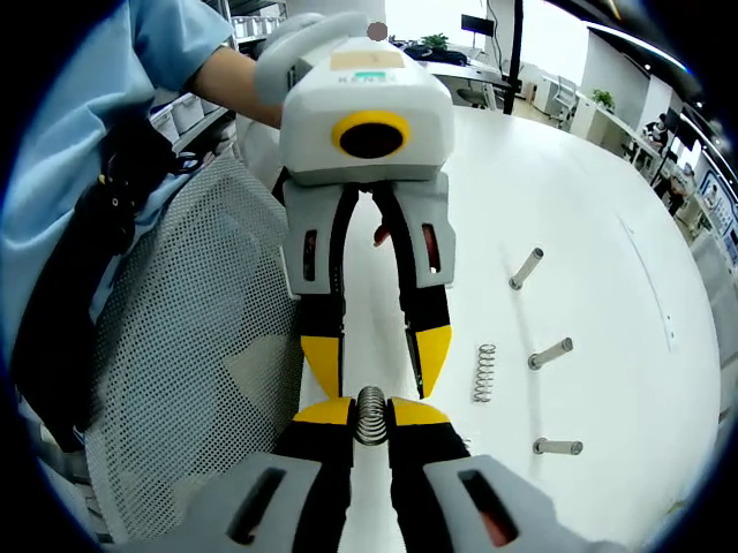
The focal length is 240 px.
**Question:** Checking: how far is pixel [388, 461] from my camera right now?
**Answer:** 16.1 centimeters

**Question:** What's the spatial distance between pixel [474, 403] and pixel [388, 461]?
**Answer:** 8.8 centimeters

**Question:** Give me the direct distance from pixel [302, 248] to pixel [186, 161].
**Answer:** 17.1 centimeters

